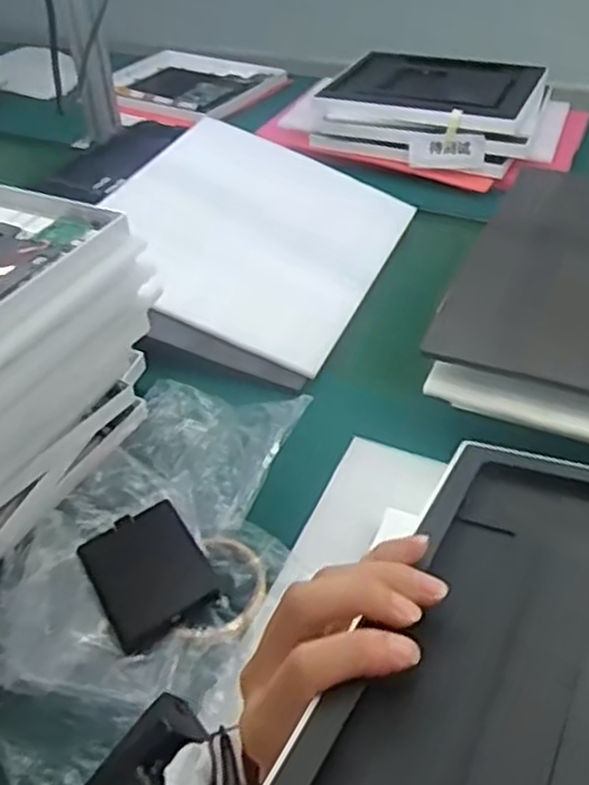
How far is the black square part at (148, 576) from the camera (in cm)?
61.2
